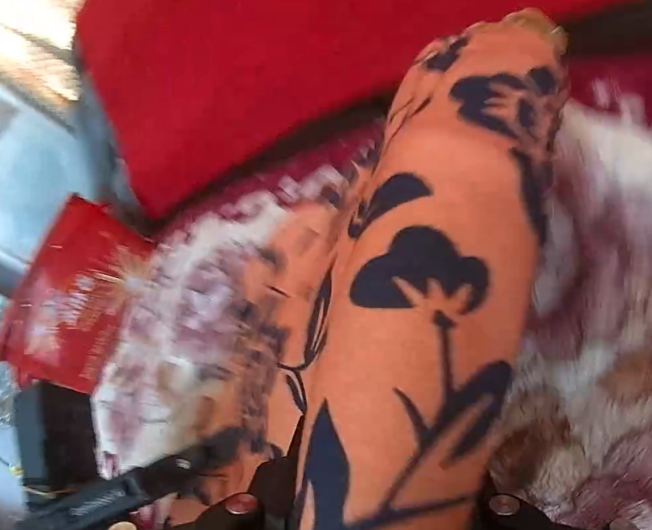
the spot at pixel (628,339) z distance from camera	136 millimetres
the spot at pixel (166,123) z distance from camera	521 millimetres
the spot at pixel (68,133) z distance from camera	1018 millimetres
the spot at pixel (577,507) z distance from camera	117 millimetres
